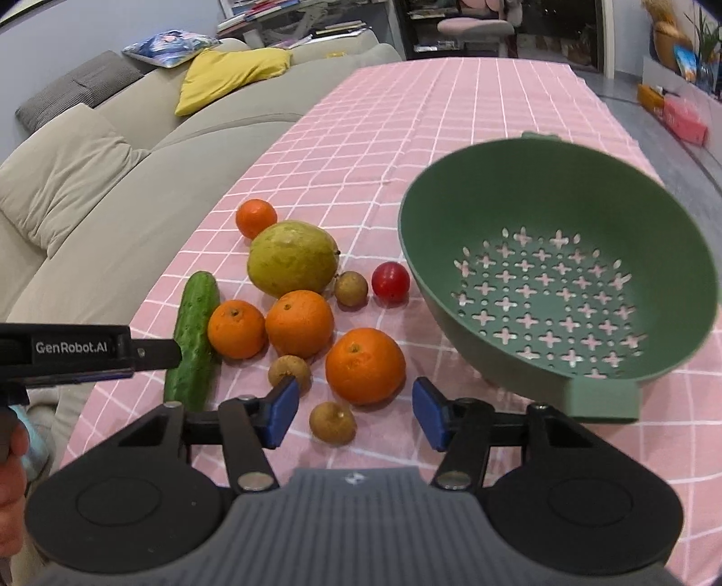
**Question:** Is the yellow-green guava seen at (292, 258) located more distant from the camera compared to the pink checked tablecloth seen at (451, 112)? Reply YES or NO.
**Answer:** NO

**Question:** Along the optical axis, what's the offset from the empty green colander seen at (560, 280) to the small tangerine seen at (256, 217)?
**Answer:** Along the optical axis, the small tangerine seen at (256, 217) is offset behind the empty green colander seen at (560, 280) by 3.8 inches.

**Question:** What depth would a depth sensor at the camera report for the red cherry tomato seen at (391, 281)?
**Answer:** Seen from the camera, the red cherry tomato seen at (391, 281) lies at a depth of 9.2 inches.

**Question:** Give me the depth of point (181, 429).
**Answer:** From the look of it, point (181, 429) is 2.9 inches from the camera.

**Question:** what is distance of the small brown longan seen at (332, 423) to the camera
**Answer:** The photo places the small brown longan seen at (332, 423) at a depth of 7.0 inches.

